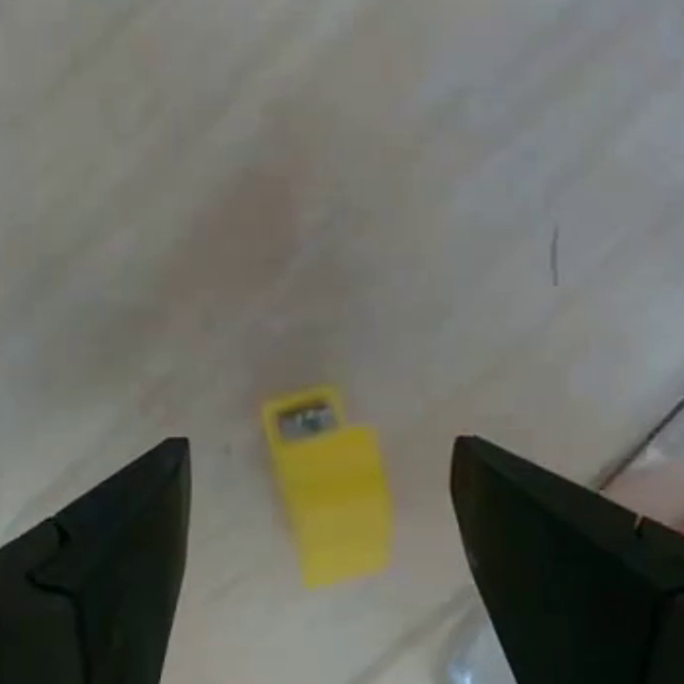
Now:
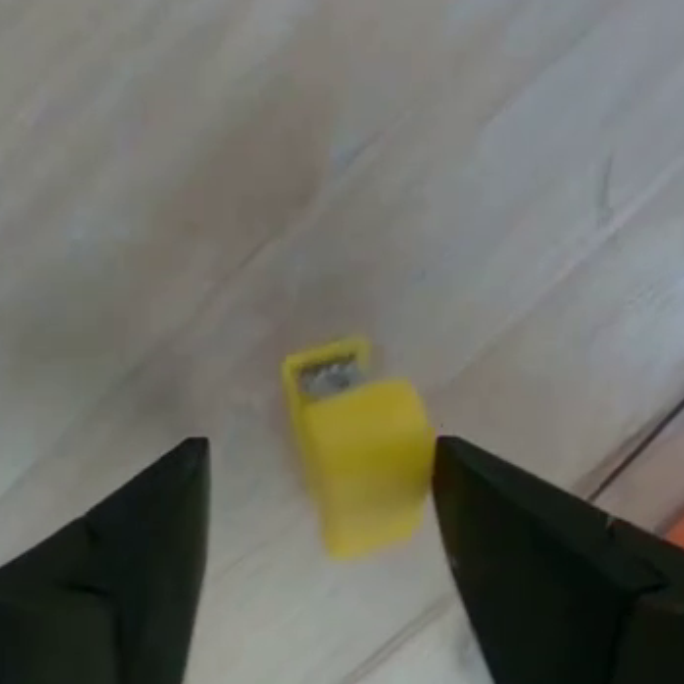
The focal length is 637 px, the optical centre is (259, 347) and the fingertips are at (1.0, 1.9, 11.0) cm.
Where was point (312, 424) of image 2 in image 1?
[289, 464]
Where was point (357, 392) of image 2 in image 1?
[329, 437]
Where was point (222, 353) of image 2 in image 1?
[207, 400]
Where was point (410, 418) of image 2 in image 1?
[376, 461]
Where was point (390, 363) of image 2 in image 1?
[359, 410]
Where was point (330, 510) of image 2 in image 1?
[307, 541]
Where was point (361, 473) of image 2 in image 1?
[335, 508]
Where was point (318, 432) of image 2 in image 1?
[295, 470]
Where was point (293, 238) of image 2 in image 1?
[268, 300]
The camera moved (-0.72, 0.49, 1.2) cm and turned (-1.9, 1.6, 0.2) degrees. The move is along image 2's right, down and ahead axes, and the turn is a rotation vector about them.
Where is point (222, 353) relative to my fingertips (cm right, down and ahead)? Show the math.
In image 1: (207, 400)
Lens distortion: small
Without the rotation = (207, 400) rotated by (1.9, -1.6, -0.2) degrees = (189, 379)
Parallax in x = 189 - 222 = -33 px
Pixels from centre = 189 - 259 = -70 px
Depth = (focal length * move right - pixels from centre * move ahead) / parallax = (637 * (-0.72) - (-70) * 1.2) / (-33) = (-458.64 - (-84)) / (-33) = -374.64 / (-33) = 11.4 cm
Right of the camera = (x - centre x) * depth / focal length = (222 - 259) * 11.4 / 637 = -0.7 cm
Down from the camera = (y - centre y) * depth / focal length = (353 - 347) * 11.4 / 637 = 0.1 cm
Offset = (right, down, depth) - fingertips = (-0.7, 0.1, 11.4) - (1.0, 1.9, 11.0) = (-1.7, -1.8, 0.4) cm
If I closed now, would that point be between the fingertips? maybe
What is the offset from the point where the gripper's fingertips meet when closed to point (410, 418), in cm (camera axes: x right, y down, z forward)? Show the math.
In image 1: (376, 461)
Lens distortion: small
Without the rotation = (376, 461) rotated by (1.9, -1.6, -0.2) degrees = (357, 438)
Parallax in x = 357 - 410 = -53 px
Pixels from centre = 357 - 259 = 98 px
Depth = (focal length * move right - pixels from centre * move ahead) / parallax = (637 * (-0.72) - 98 * 1.2) / (-53) = (-458.64 - 117.6) / (-53) = -576.24 / (-53) = 10.9 cm
Right of the camera = (x - centre x) * depth / focal length = (410 - 259) * 10.9 / 637 = 2.6 cm
Down from the camera = (y - centre y) * depth / focal length = (418 - 347) * 10.9 / 637 = 1.2 cm
Offset = (right, down, depth) - fingertips = (2.6, 1.2, 10.9) - (1.0, 1.9, 11.0) = (1.6, -0.7, -0.1) cm
If I closed now, would that point be between the fingertips? yes
